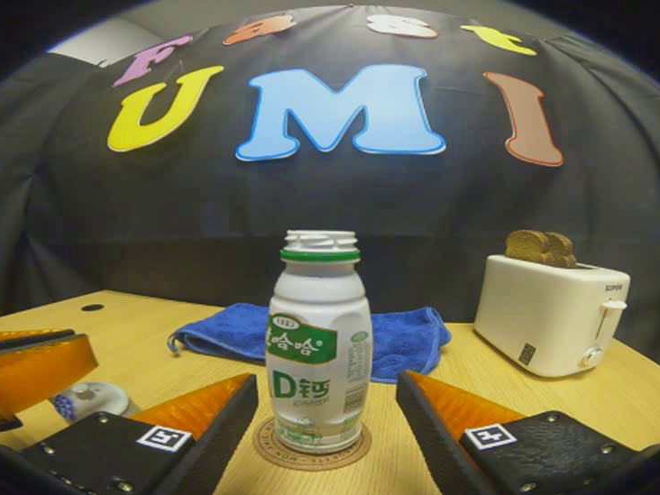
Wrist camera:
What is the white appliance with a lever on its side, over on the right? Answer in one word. Toaster
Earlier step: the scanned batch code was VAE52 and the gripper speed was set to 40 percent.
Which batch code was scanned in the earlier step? The scanned batch code was VAE52.
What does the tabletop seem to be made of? Light wood or wood laminate
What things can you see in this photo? There is a white bottle on a coaster, a blue cloth, a toaster with bread, gripper fingers and colourful letters on a dark backdrop.
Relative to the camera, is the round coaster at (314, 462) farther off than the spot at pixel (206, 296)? No.
